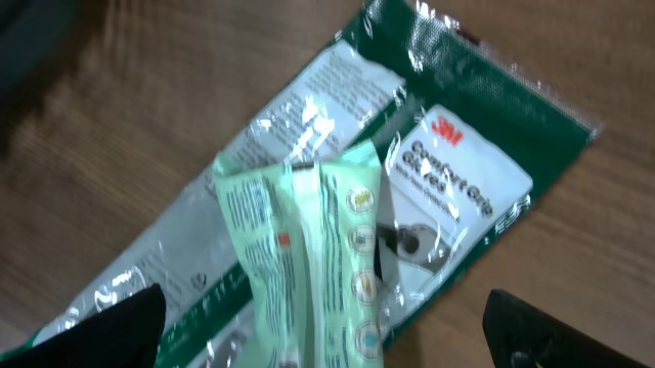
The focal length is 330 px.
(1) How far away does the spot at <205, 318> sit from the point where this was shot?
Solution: From the viewpoint of this photo, the spot at <205, 318> is 16.7 cm away.
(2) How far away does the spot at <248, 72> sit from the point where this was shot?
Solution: From the viewpoint of this photo, the spot at <248, 72> is 21.2 cm away.
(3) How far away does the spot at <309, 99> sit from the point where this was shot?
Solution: From the viewpoint of this photo, the spot at <309, 99> is 18.6 cm away.
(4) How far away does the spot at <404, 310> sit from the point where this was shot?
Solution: From the viewpoint of this photo, the spot at <404, 310> is 15.4 cm away.
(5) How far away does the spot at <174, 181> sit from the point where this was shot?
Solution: From the viewpoint of this photo, the spot at <174, 181> is 20.1 cm away.
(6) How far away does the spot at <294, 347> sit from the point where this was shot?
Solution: From the viewpoint of this photo, the spot at <294, 347> is 13.6 cm away.
